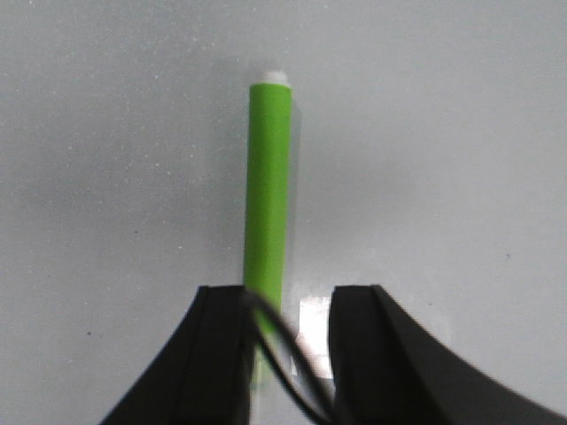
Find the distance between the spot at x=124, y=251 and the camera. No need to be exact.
About 17 cm.
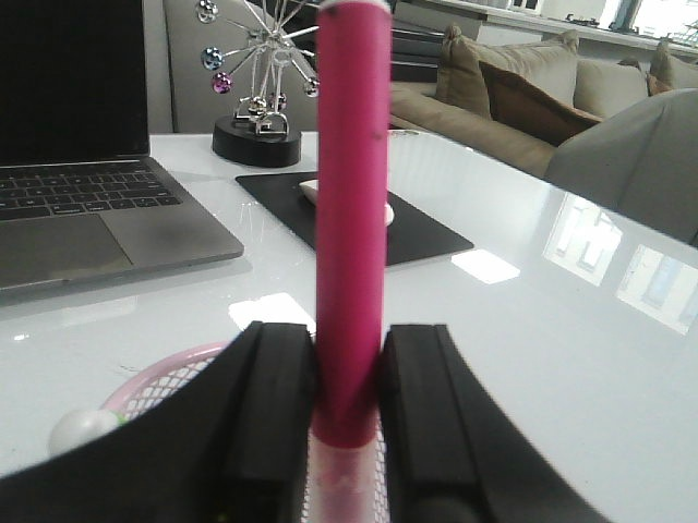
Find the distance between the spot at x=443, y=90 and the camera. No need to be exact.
About 170 cm.
